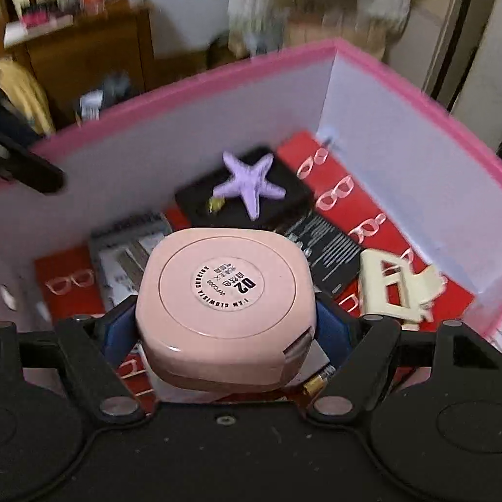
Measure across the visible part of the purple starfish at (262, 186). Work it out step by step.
True span ≈ 4.3 cm
Edges: (229, 178), (285, 193)
Span in pixels = √((285 − 229)² + (193 − 178)²) = 58 px
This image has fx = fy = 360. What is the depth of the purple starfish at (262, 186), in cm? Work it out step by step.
Distance from the camera = focal length × true span / span in pixels = 360 × 4.3 / 58 = 26.7 cm
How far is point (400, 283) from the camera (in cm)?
19.9
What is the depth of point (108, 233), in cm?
25.7
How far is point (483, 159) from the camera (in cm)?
17.6
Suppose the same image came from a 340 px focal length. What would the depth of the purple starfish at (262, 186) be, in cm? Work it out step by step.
Distance from the camera = focal length × true span / span in pixels = 340 × 4.3 / 58 = 25.2 cm
